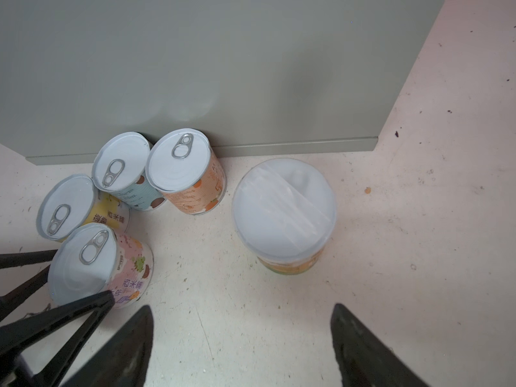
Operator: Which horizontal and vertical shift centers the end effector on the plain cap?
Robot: Before approaching the plain cap, the arm must first move 34mm to the right and 5mm up.
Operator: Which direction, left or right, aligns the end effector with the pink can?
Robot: Aligning the TCP with the pink can requires a shift to the left.
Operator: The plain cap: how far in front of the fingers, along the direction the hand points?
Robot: Moving straight along its axis, the tool tip reaches the level of the plain cap after 68mm.
